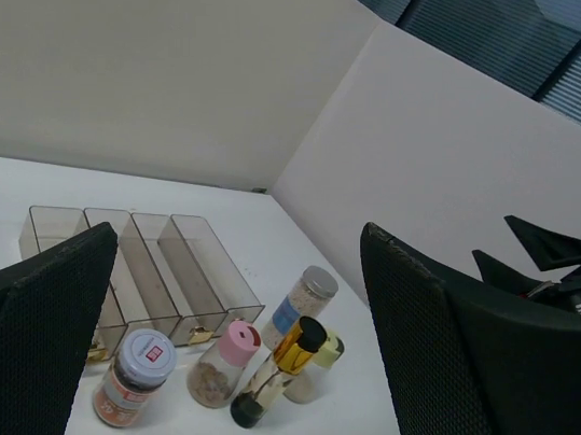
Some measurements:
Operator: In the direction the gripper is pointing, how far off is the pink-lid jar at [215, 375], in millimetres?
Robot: 64 mm from the fingertips.
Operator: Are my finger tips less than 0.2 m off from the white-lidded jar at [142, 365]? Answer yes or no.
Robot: no
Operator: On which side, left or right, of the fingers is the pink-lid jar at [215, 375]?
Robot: The answer is left.
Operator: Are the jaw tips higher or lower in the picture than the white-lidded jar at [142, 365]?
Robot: The jaw tips are higher in the picture.
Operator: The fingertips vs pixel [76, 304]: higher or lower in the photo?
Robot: The fingertips are higher in the photo.
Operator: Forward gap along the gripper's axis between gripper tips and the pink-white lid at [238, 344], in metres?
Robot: The pink-white lid at [238, 344]: 0.089 m.
